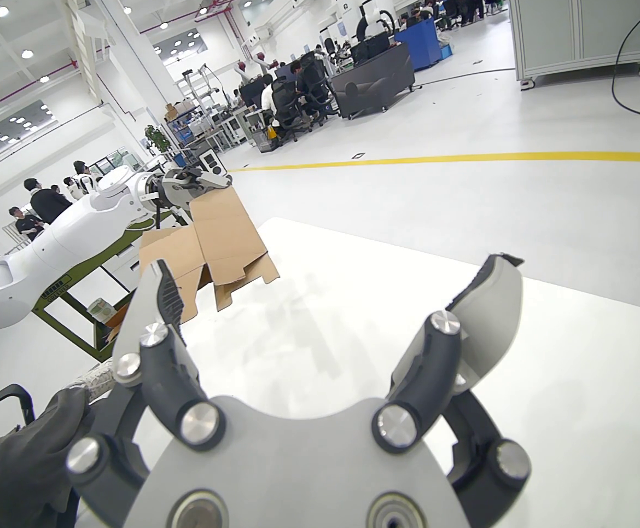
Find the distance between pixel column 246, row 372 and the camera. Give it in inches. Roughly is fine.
Close to 18 inches.
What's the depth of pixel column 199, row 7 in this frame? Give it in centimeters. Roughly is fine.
It's about 414 centimeters away.
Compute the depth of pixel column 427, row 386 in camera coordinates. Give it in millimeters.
Close to 69 millimeters.
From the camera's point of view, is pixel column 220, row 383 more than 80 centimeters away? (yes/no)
no
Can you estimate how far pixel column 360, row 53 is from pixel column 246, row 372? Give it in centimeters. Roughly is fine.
About 292 centimeters.
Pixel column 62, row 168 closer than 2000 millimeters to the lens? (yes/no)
no
